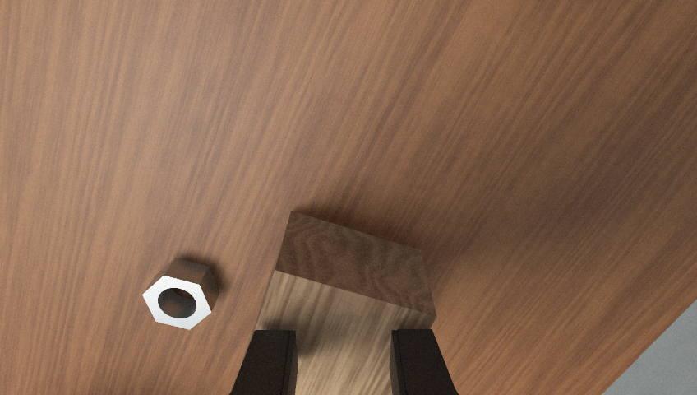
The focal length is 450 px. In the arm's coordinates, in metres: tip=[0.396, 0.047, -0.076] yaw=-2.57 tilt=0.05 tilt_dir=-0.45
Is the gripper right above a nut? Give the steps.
Nut: at (177, 304)
Where the gripper would land: (343, 342)
Gap right in the picture ≈ -0.056 m
Gap up in the picture ≈ -0.010 m (measured parallel to the ground, though from here the point appears above the landing spot)
Picture right, in the arm's axes = (cos(yaw), sin(yaw)) = (cos(-2.57), sin(-2.57)) = (-0.841, -0.541)
Picture up, in the arm's axes = (-sin(yaw), cos(yaw)) = (0.541, -0.841)
Move = gap right · picture right + gap up · picture up = -0.056 · (-0.841, -0.541) + (-0.010) · (0.541, -0.841) = (0.042, 0.039) m
Target = tip + move = (0.396, 0.047) + (0.042, 0.039) = (0.438, 0.086) m
Distance to move = √(0.042² + 0.039²) = 0.057 m
Lined up (within 0.02 m)? 0.057 ≥ 0.02, so no
